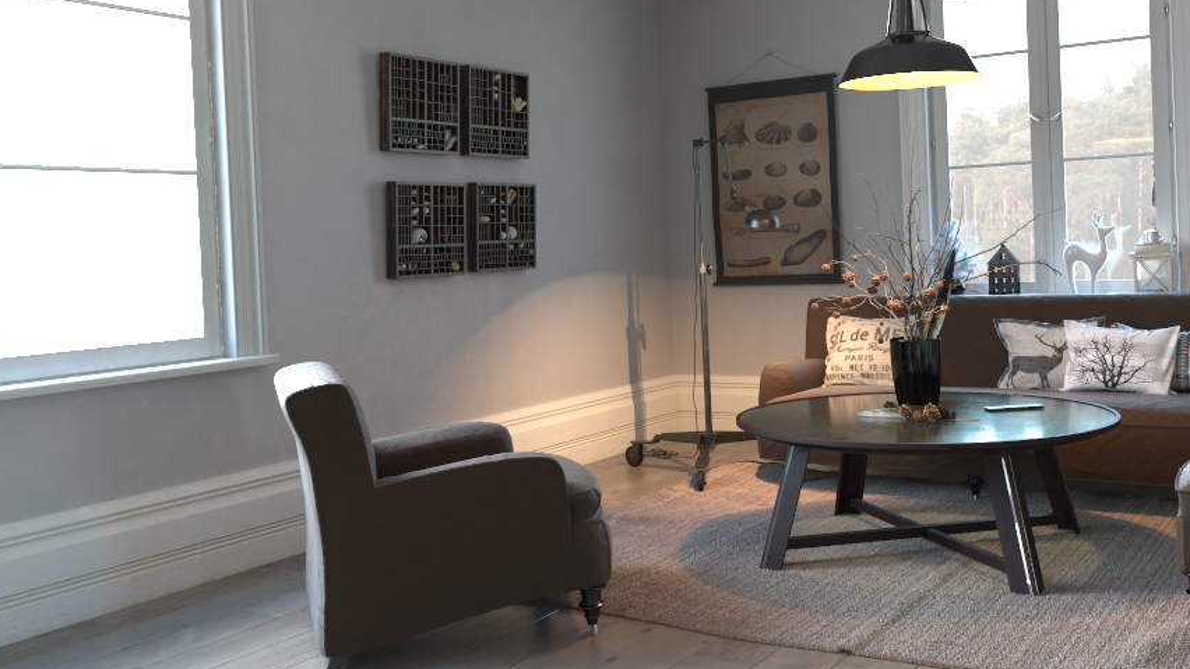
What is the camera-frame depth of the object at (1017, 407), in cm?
441.9
